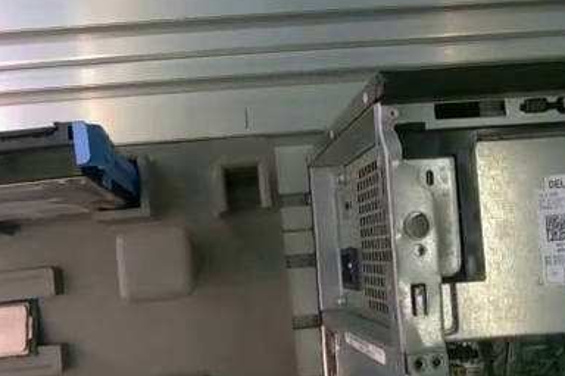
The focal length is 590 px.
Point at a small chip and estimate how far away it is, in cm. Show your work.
Pixel: (5, 326)
Edges: (2, 304), (7, 358)
Apparent size = sqrt((7 - 2)**2 + (358 - 304)**2) = 54 px
Real size ~ 3.3 cm
Distance from the camera = focal length * real size / apparent size = 590 * 3.3 / 54 = 36.1 cm
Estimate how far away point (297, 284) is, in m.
0.378
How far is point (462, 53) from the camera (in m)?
0.387
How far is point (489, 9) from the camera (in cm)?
38.8
